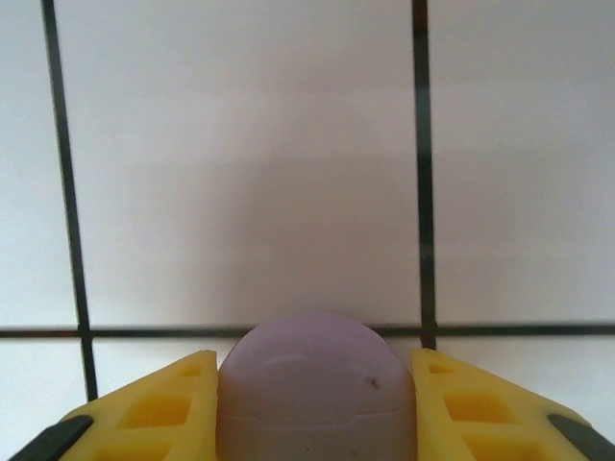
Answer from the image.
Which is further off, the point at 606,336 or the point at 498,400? The point at 606,336, it's more distant.
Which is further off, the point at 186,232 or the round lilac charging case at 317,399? The point at 186,232, it's more distant.
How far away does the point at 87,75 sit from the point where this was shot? 0.105 meters, roughly.
